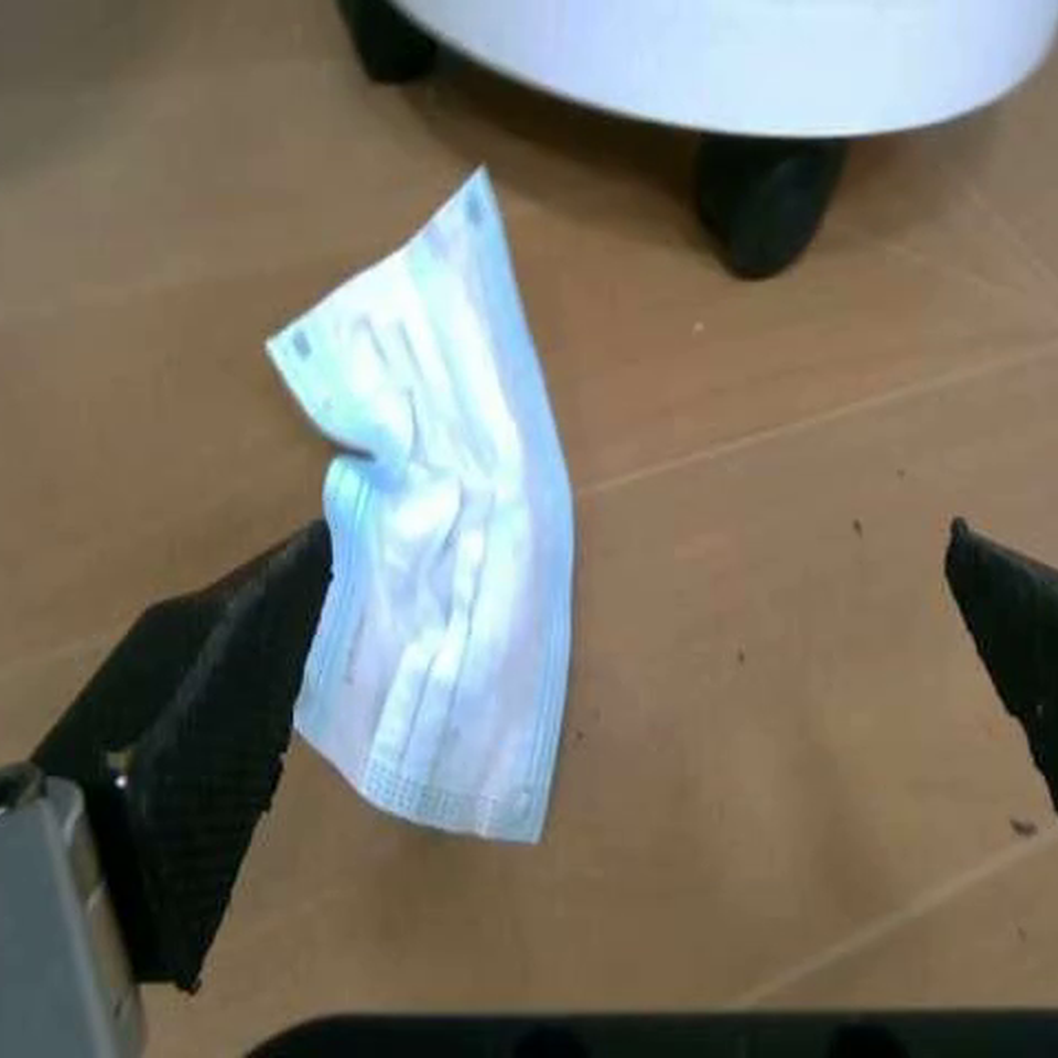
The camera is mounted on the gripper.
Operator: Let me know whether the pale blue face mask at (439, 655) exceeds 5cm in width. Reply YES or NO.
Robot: YES
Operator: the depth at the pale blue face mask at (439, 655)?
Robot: About 22.9cm
